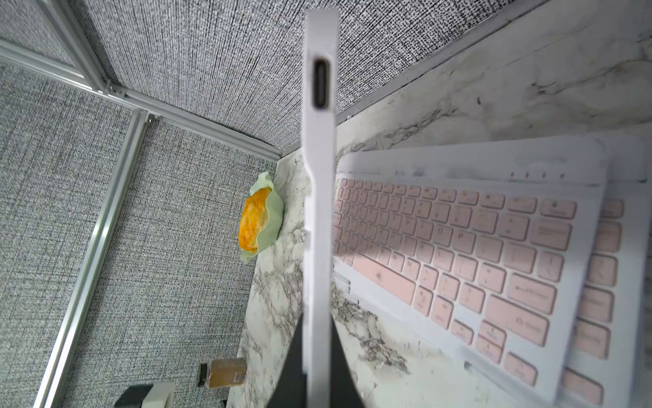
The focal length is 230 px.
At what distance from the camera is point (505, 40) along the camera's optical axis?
21.9 centimetres

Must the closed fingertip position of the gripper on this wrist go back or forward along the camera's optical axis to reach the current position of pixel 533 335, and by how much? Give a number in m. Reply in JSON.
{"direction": "forward", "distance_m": 0.040}

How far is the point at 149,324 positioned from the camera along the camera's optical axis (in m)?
0.631

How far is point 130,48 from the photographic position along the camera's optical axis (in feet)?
1.502

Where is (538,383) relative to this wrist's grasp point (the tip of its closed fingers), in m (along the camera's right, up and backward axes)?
(0.127, -0.049, -0.036)

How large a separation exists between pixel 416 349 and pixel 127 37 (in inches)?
25.61

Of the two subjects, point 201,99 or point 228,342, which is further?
point 228,342

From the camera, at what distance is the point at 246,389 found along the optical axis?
1.811 feet

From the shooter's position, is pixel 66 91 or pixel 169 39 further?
pixel 66 91

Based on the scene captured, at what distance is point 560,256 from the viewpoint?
5.27 inches

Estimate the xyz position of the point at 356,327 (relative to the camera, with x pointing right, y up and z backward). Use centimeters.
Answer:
(5.1, -15.7, -29.8)

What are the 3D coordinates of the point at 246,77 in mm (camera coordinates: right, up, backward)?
(-151, 239, -483)

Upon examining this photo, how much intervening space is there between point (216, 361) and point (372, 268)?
0.544 meters

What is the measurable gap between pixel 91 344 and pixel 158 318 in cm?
14.0

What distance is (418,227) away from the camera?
216mm

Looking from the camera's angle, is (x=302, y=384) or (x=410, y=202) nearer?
(x=302, y=384)

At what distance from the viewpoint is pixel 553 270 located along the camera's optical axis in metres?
0.135

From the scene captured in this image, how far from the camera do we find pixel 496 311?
0.496 feet

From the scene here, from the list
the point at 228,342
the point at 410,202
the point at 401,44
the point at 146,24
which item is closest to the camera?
the point at 410,202

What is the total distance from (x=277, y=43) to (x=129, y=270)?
65.4 centimetres

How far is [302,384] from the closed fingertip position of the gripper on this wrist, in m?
0.036

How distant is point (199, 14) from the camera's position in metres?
0.358

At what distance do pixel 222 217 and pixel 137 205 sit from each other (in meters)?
0.223

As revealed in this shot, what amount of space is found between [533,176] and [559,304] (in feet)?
0.239

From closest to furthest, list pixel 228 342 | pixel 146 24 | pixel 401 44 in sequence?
pixel 401 44, pixel 146 24, pixel 228 342

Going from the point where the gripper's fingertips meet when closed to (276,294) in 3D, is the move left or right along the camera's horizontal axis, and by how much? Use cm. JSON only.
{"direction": "left", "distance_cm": 9.6}

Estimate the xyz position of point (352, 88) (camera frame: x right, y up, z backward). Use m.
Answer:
(0.067, 0.195, -0.434)
